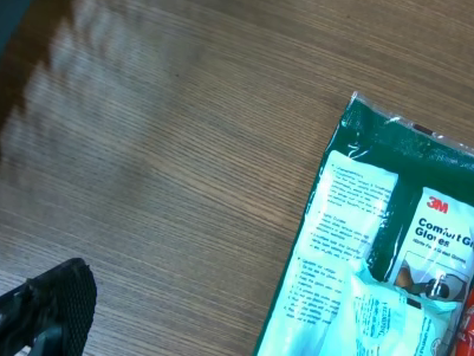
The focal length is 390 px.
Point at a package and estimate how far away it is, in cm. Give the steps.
Pixel: (406, 200)
Edges: (302, 222), (472, 283)
Size in pixels = √((472 − 302)² + (283 − 222)²) = 181 px
Physical size ≈ 12.7 cm
Depth = focal length × physical size / size in pixels = 390 × 12.7 / 181 = 27.4 cm
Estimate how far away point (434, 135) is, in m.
0.291
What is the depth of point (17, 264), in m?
0.255
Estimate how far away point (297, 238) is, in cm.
26.0
